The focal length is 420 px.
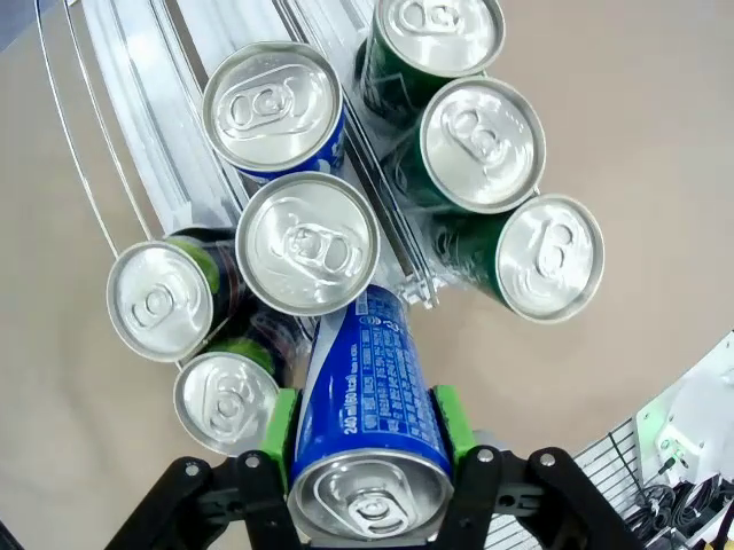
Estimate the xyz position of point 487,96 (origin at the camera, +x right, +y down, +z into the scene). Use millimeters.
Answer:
(46, -70, 144)

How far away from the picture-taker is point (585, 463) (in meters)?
0.510

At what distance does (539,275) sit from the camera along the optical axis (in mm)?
157

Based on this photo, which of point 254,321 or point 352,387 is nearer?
point 352,387

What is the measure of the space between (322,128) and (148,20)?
0.231 m

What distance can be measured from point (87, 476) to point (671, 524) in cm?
93.4

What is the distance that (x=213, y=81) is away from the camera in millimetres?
134

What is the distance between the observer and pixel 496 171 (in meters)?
0.148

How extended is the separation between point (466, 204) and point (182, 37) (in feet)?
0.817

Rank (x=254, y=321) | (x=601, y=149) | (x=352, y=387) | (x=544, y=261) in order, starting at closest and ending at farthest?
1. (x=352, y=387)
2. (x=544, y=261)
3. (x=254, y=321)
4. (x=601, y=149)

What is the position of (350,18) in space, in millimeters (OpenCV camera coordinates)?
(-13, -185, 255)

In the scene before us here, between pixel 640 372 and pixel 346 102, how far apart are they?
36.1 cm

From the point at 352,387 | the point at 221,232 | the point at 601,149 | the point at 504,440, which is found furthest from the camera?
the point at 504,440

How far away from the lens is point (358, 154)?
0.895ft

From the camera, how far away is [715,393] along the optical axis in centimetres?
45.1

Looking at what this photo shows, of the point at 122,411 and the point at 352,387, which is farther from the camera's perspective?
the point at 122,411

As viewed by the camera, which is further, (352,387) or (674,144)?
(674,144)

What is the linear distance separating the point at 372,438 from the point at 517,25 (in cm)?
31.8

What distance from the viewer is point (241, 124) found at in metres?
0.138

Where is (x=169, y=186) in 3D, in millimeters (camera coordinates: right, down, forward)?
(-141, -65, 265)

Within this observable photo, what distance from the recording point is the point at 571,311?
160 mm

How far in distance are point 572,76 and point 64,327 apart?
47.1 cm

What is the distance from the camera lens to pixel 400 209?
276 millimetres
